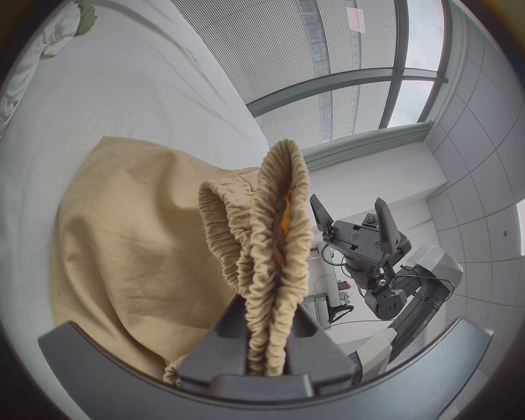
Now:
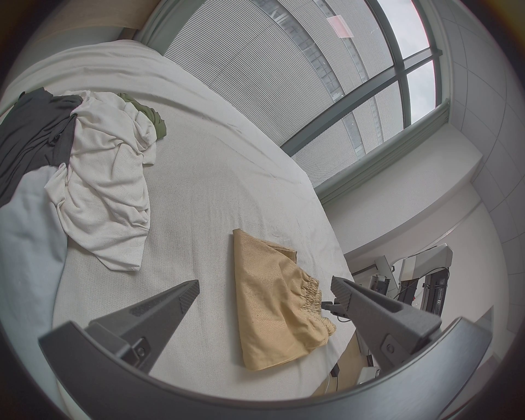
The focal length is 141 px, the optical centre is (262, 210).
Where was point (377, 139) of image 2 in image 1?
[348, 129]
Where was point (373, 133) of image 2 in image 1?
[345, 121]
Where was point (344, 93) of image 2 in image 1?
[329, 70]
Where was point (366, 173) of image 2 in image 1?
[327, 159]
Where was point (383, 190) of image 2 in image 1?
[339, 180]
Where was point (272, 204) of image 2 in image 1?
[202, 141]
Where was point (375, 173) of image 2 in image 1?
[335, 162]
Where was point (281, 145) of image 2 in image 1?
[247, 103]
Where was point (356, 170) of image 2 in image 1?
[318, 152]
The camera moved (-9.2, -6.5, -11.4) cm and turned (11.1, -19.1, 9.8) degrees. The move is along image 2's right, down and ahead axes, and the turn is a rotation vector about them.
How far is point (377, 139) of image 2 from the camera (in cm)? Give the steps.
Same point in image 1: (348, 129)
Lens distortion: too large to triangulate
Depth by eye ≈ 129.2 cm
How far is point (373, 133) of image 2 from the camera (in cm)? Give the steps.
Same point in image 1: (345, 121)
Lens distortion: too large to triangulate
Depth by eye ≈ 122.9 cm
